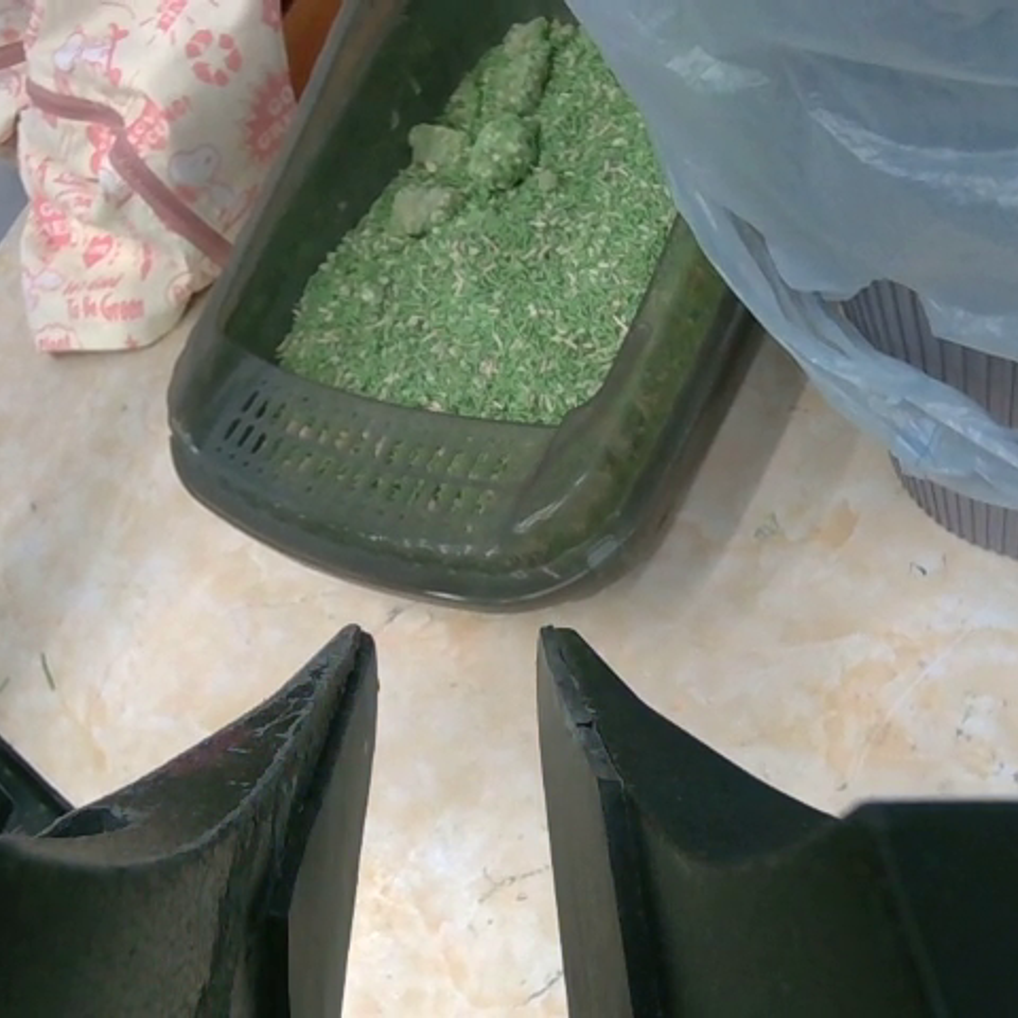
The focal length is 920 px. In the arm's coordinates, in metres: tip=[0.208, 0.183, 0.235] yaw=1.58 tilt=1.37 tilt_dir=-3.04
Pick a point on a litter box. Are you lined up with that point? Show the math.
Litter box: at (480, 514)
Spot straight below the gripper: (729, 835)
Offset right in the image ≈ -0.062 m
Offset up in the image ≈ 0.106 m
Image right, in the arm's axes = (cos(yaw), sin(yaw)) = (cos(1.58), sin(1.58)) = (-0.009, 1.000)
Image up, in the arm's axes = (-sin(yaw), cos(yaw)) = (-1.000, -0.009)
Move = offset right × image right + offset up × image up = -0.062 × (-0.009, 1.000) + 0.106 × (-1.000, -0.009) = (-0.105, -0.063) m
Target = tip + move = (0.208, 0.183) + (-0.105, -0.063) = (0.103, 0.120) m
Length of the move = √((-0.105)² + (-0.063)²) = 0.122 m
Lined up (within 0.02 m)? 0.122 ≥ 0.02, so no
